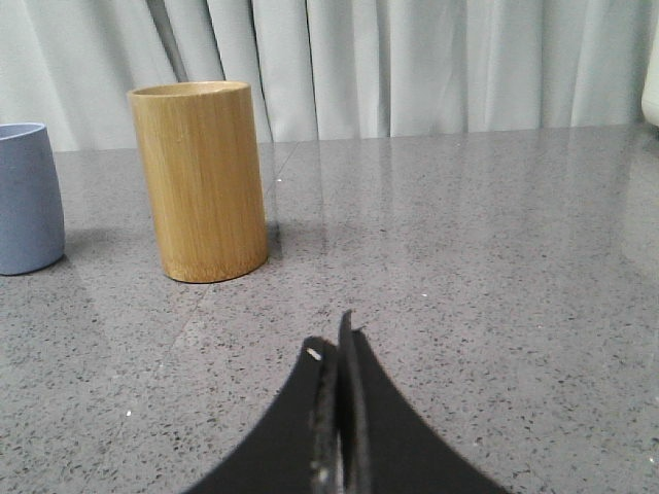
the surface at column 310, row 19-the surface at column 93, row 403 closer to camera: the surface at column 93, row 403
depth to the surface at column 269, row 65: 73.1 centimetres
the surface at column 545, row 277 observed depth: 33.7 centimetres
